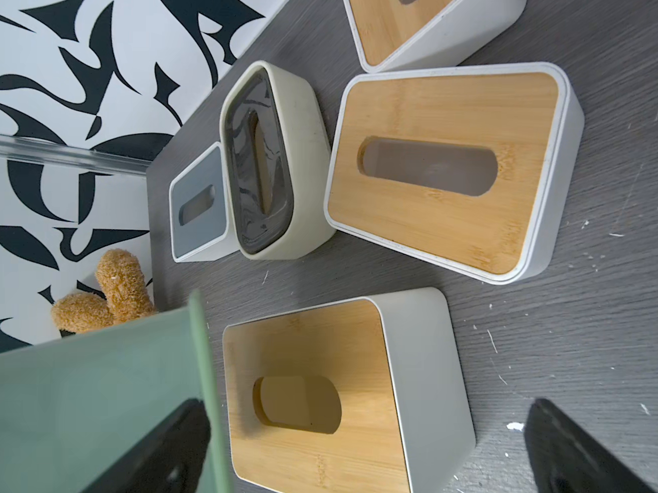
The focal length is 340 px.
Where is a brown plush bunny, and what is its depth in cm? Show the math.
Location: (80, 312)
Edge pixels: (54, 303), (144, 278)
Size in pixels = √((144 − 54)² + (303 − 278)²) = 93 px
Real size ≈ 17.1 cm
Depth = focal length × real size / size in pixels = 340 × 17.1 / 93 = 62.5 cm
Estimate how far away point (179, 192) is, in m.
0.52
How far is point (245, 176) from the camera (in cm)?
38.5
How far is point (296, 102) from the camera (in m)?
0.36
